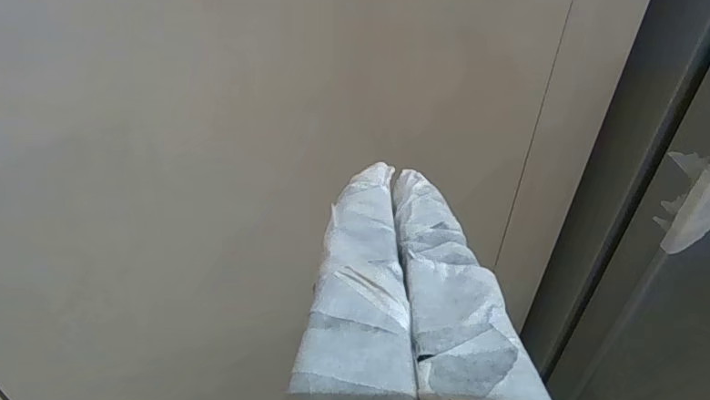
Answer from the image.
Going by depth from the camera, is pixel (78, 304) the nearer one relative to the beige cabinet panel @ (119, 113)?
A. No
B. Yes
A
